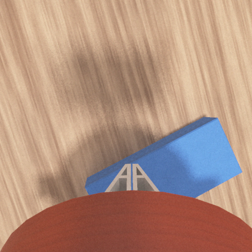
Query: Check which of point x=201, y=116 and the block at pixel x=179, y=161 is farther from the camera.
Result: point x=201, y=116
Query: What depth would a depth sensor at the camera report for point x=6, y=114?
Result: 5.5 inches
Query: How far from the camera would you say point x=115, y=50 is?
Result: 5.7 inches
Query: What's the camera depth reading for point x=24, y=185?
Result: 5.7 inches
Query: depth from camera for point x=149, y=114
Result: 5.9 inches
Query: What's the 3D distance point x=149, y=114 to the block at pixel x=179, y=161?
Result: 1.4 inches
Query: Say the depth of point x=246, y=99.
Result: 6.1 inches
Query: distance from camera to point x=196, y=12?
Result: 5.8 inches
